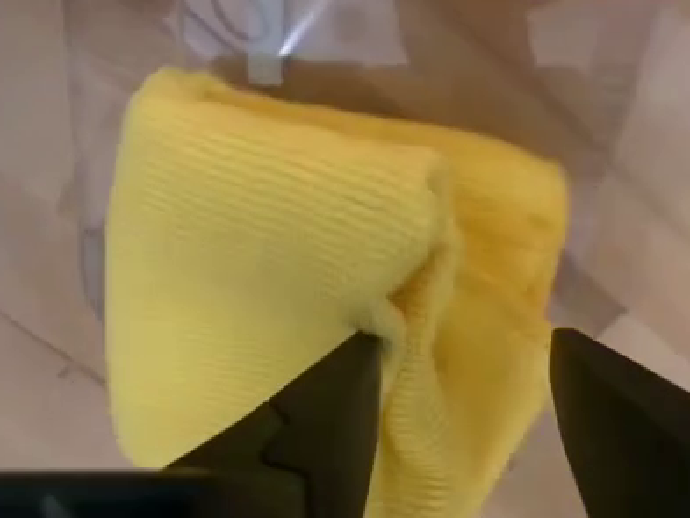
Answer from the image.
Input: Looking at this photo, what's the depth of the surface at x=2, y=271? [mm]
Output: about 196 mm
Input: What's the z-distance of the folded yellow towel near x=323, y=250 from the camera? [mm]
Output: about 110 mm
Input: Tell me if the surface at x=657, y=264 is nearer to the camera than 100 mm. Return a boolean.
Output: false
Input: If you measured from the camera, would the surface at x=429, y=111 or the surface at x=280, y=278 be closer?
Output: the surface at x=280, y=278
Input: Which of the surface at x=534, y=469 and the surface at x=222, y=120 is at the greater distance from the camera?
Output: the surface at x=534, y=469
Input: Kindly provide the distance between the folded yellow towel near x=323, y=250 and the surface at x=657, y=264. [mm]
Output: about 100 mm
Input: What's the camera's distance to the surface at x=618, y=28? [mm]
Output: about 131 mm
